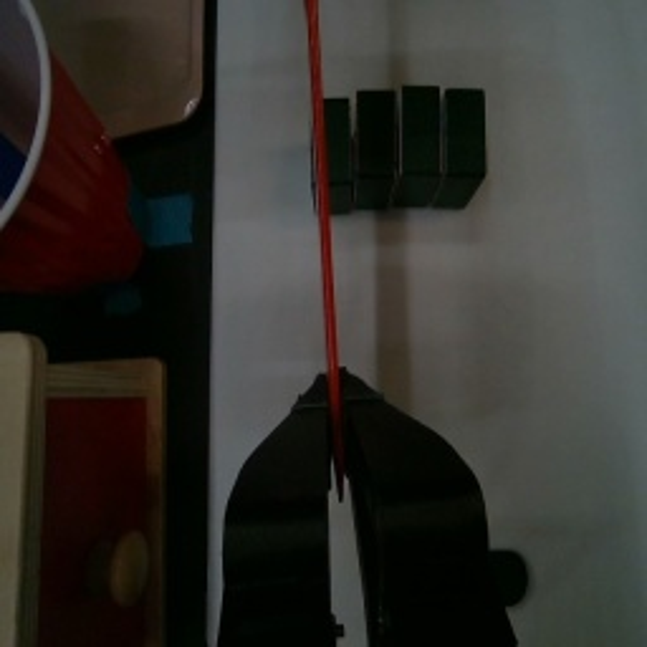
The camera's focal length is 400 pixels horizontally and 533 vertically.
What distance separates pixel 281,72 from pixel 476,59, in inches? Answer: 4.7
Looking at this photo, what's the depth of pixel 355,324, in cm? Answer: 22.7
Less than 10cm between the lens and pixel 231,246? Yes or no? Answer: no
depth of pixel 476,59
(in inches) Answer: 9.4
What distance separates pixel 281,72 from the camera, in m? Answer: 0.244
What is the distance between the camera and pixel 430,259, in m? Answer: 0.228
